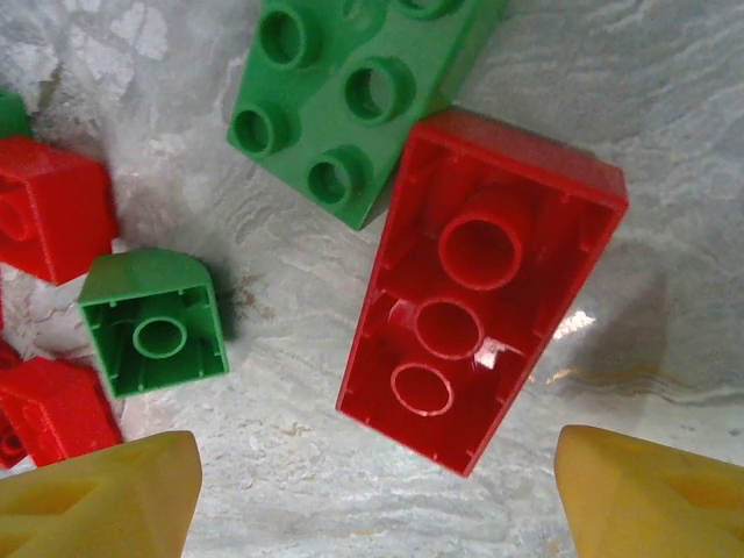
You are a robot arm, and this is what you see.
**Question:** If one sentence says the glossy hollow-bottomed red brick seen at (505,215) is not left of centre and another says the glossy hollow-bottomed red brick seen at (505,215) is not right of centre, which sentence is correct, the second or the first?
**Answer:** the first

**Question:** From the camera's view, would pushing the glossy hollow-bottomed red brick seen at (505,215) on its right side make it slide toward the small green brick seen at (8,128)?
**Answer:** yes

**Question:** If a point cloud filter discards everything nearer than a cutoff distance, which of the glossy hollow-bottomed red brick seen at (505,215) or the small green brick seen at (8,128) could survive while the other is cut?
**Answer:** the small green brick

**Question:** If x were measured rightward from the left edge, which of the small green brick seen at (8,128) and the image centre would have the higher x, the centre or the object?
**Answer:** the centre

